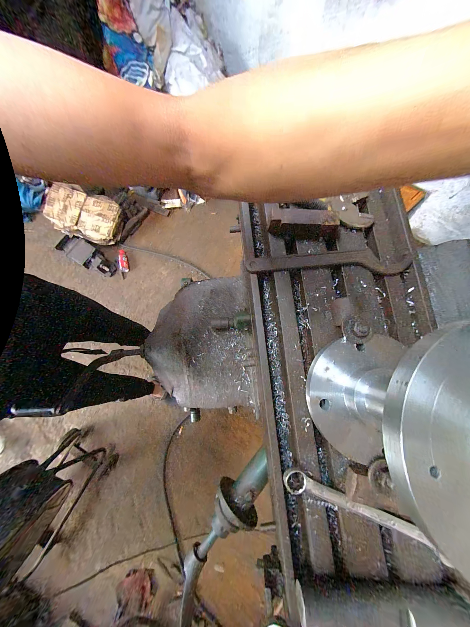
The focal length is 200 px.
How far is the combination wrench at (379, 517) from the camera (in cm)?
24.8
